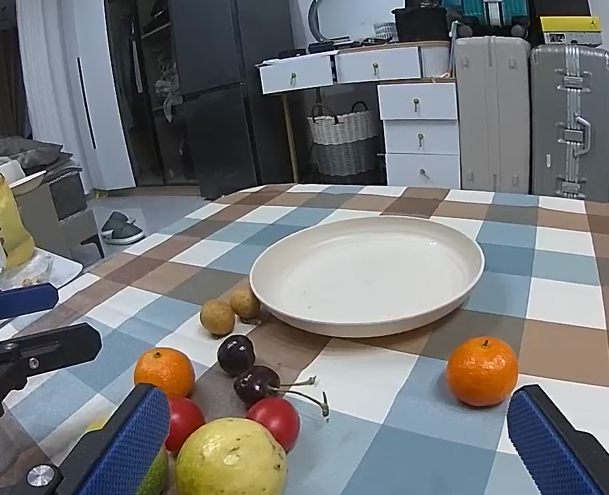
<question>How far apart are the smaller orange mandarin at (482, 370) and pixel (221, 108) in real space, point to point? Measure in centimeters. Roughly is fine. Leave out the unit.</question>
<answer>239</answer>
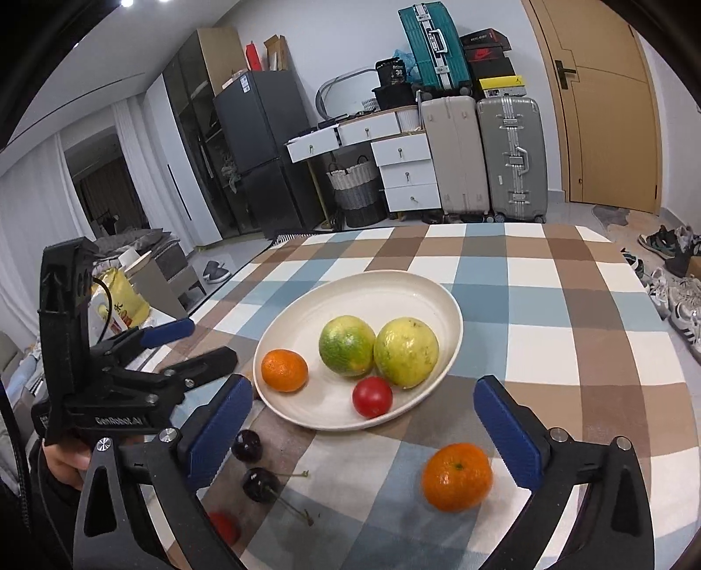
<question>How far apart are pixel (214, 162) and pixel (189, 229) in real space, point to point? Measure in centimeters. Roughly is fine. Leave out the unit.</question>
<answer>124</answer>
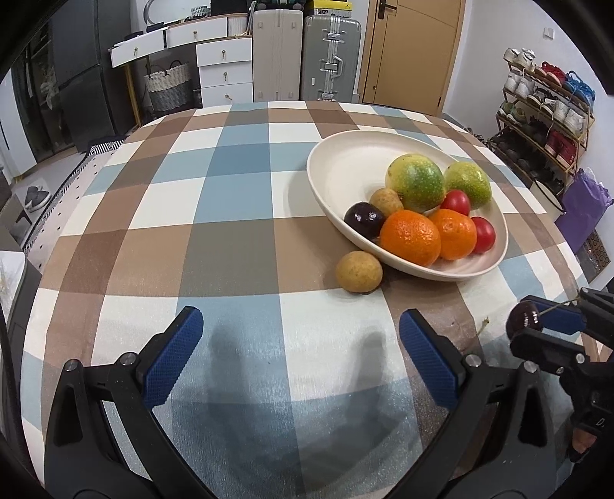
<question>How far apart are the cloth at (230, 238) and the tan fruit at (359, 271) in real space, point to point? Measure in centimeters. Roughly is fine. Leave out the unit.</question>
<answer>11</answer>
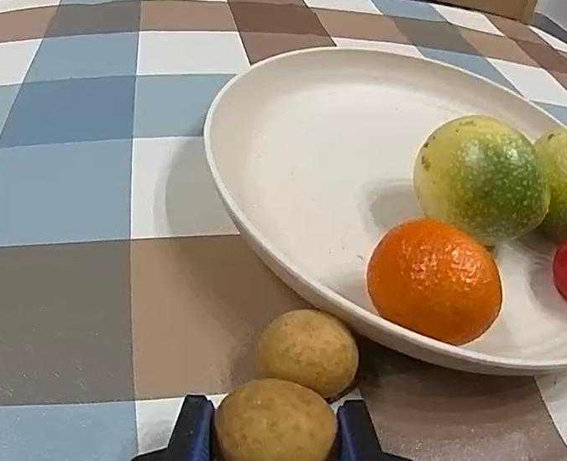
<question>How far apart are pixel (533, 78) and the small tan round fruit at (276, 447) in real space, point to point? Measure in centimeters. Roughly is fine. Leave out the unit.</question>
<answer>43</answer>
